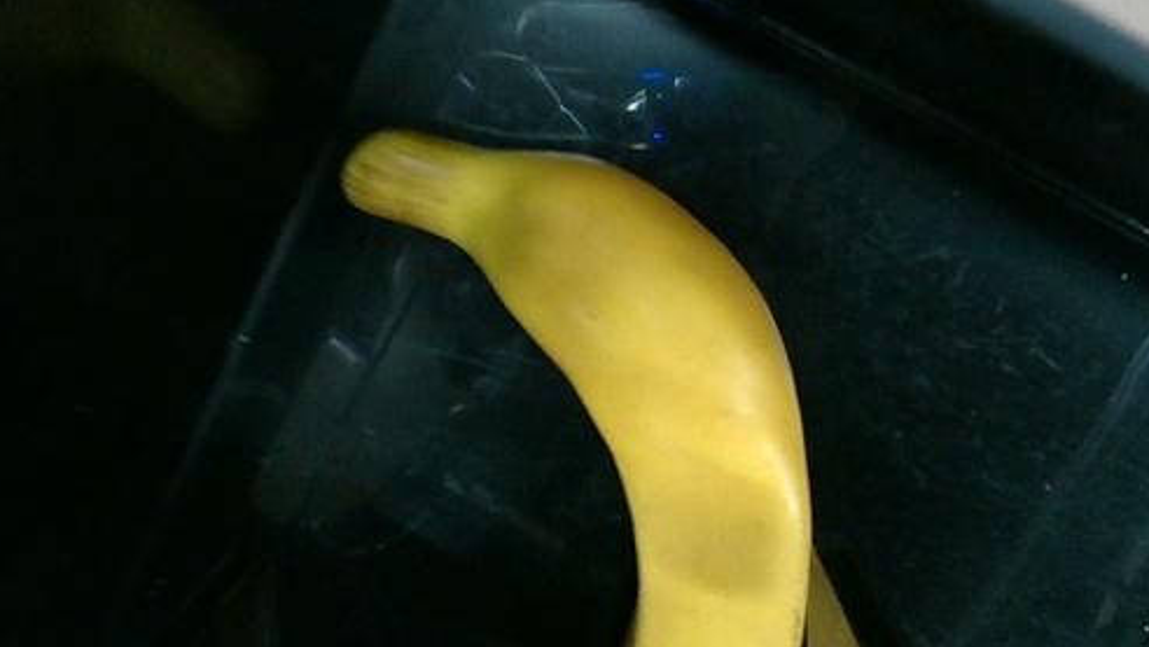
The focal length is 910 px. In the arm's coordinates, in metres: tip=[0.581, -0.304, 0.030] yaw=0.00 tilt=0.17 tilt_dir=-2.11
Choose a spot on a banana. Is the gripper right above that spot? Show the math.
Banana: at (631, 297)
Spot straight below the gripper: (572, 471)
Offset right in the picture ≈ 0.015 m
Offset up in the picture ≈ 0.052 m
Picture right, in the arm's axes = (cos(yaw), sin(yaw)) = (cos(0.00), sin(0.00)) = (1.000, 0.000)
Picture up, in the arm's axes = (-sin(yaw), cos(yaw)) = (0.000, 1.000)
Move = offset right * picture right + offset up * picture up = 0.015 * (1.000, 0.000) + 0.052 * (0.000, 1.000) = (0.015, 0.052) m
Target = tip + move = (0.581, -0.304) + (0.015, 0.052) = (0.596, -0.252) m
Distance to move = sqrt(0.015^2 + 0.052^2) = 0.054 m
Lined up (within 0.02 m)? 0.054 >= 0.02, so no
